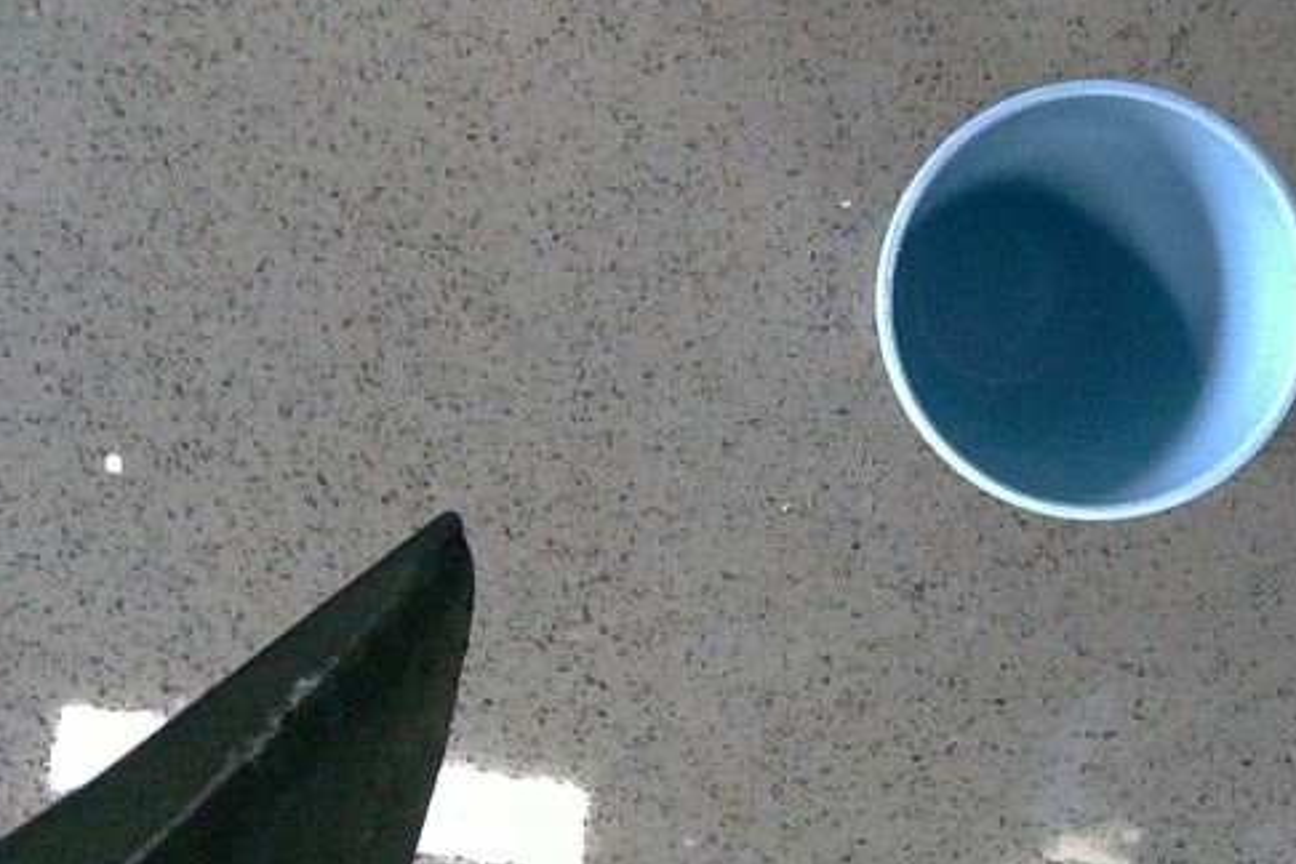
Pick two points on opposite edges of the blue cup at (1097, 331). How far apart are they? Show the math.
True size ≈ 7.8 cm
Opposite edges: (1097, 81), (1097, 518)
Size in the image = 518 − 81 = 437 px
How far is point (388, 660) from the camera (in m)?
0.08
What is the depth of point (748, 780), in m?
0.30
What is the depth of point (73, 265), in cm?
29.8
